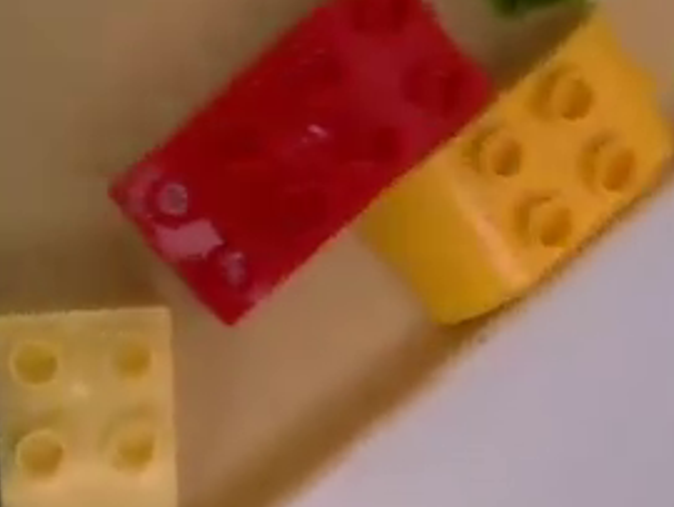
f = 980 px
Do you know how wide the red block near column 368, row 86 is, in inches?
Maybe 1.3in.
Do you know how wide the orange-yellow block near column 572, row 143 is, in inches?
Maybe 1.2in.
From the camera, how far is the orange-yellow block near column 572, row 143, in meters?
0.182m from the camera.
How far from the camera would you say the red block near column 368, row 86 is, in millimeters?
172mm.
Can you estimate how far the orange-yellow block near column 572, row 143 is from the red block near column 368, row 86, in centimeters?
Somewhere around 4.2cm.
